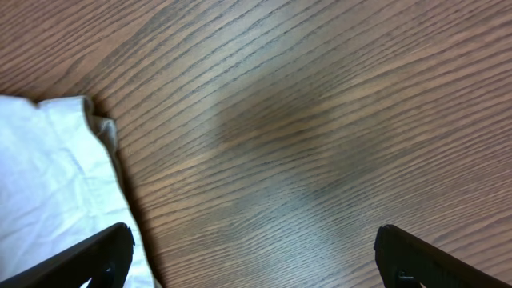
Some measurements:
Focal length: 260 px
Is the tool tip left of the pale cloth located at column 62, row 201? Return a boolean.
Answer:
False
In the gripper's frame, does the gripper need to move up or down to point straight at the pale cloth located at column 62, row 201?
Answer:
down
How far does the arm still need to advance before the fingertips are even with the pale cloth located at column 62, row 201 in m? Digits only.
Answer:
0.133
